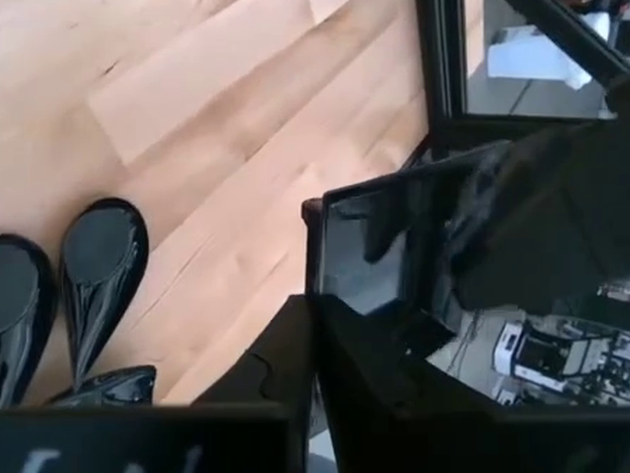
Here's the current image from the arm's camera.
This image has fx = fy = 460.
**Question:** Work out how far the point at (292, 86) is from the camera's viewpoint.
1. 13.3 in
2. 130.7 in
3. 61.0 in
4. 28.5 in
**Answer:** 1

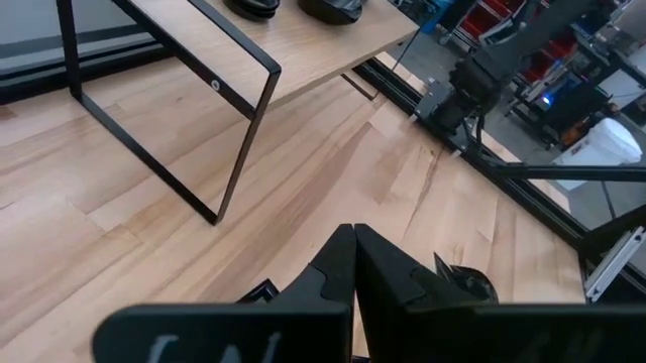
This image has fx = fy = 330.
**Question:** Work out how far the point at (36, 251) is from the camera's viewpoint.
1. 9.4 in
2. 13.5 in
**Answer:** 1

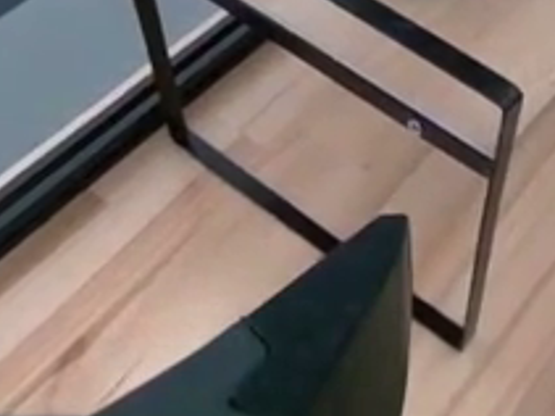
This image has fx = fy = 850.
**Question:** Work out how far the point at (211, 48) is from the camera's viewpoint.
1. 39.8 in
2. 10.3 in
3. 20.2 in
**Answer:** 3

